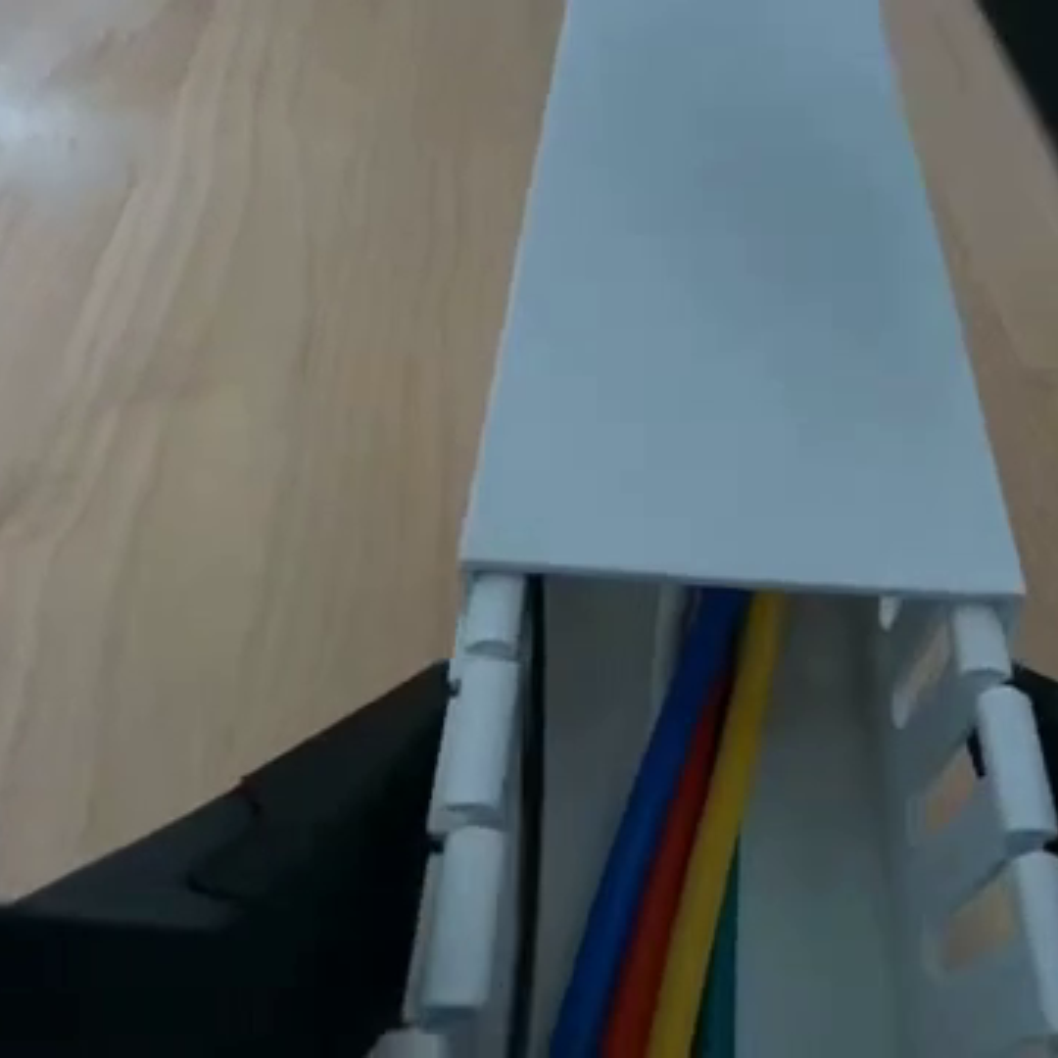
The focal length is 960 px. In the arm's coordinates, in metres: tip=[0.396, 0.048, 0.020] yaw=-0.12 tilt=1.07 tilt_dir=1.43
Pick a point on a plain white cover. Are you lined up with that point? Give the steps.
Plain white cover: pixel (739, 442)
Spot straight below the gripper: (738, 704)
Error right in the picture ~ -0.003 m
Error up in the picture ~ 0.014 m
Picture right, in the arm's axes = (cos(yaw), sin(yaw)) = (cos(-0.12), sin(-0.12)) = (0.993, -0.120)
Picture up, in the arm's axes = (-sin(yaw), cos(yaw)) = (0.120, 0.993)
Move = error right * picture right + error up * picture up = -0.003 * (0.993, -0.120) + 0.014 * (0.120, 0.993) = (-0.001, 0.014) m
Goal = tip + move = (0.396, 0.048) + (-0.001, 0.014) = (0.395, 0.062) m
Distance to move = sqrt((-0.001)**2 + 0.014**2) = 0.014 m
Lined up (within 0.02 m)? 0.014 < 0.02, so yes
